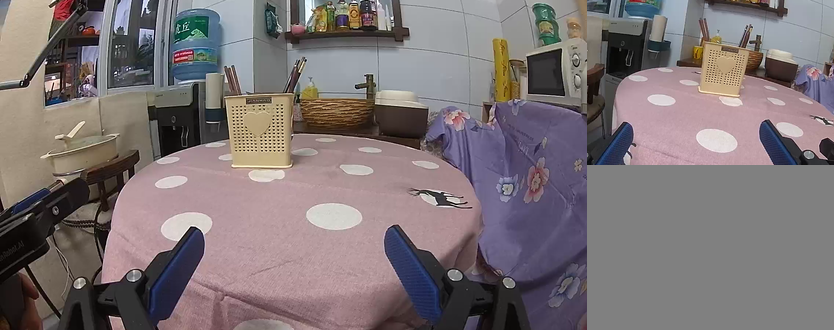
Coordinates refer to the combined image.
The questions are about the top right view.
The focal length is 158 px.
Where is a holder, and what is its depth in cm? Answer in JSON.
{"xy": [722, 69], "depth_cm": 46.2}
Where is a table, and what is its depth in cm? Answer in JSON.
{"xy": [721, 161], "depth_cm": 19.6}
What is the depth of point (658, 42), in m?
0.945
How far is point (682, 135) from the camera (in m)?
0.251
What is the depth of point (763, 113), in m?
0.380
